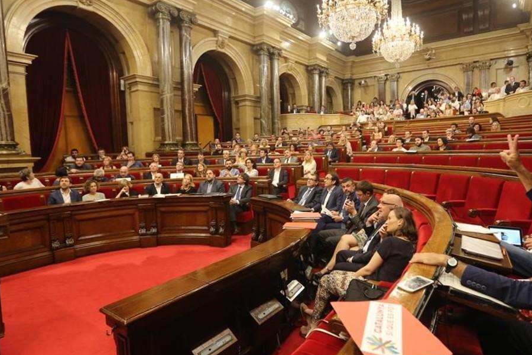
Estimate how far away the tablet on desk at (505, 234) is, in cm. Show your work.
Endpoints: (488, 229), (522, 231)
Actual size ≈ 21.6 cm
Size in pixels = sqrt((522 - 488)^2 + (231 - 229)^2) = 34 px
Focal length ≈ 360 px
Distance from the camera = focal length * actual size / size in pixels = 360 * 21.6 / 34 = 228.7 cm
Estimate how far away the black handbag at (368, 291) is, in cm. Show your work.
Endpoints: (346, 290), (388, 290)
Actual size ≈ 21.6 cm
Size in pixels = 388 - 346 = 42 px
Distance from the camera = focal length * actual size / size in pixels = 360 * 21.6 / 42 = 185.1 cm
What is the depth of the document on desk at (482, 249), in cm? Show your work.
Endpoints: (460, 244), (503, 254)
Actual size ≈ 20.1 cm
Size in pixels = sqrt((503 - 460)^2 + (254 - 244)^2) = 44 px
Distance from the camera = focal length * actual size / size in pixels = 360 * 20.1 / 44 = 164.5 cm
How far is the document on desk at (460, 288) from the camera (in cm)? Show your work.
Endpoints: (440, 273), (515, 310)
Actual size ≈ 27.1 cm
Size in pixels = sqrt((515 - 440)^2 + (310 - 273)^2) = 84 px
Distance from the camera = focal length * actual size / size in pixels = 360 * 27.1 / 84 = 116.1 cm
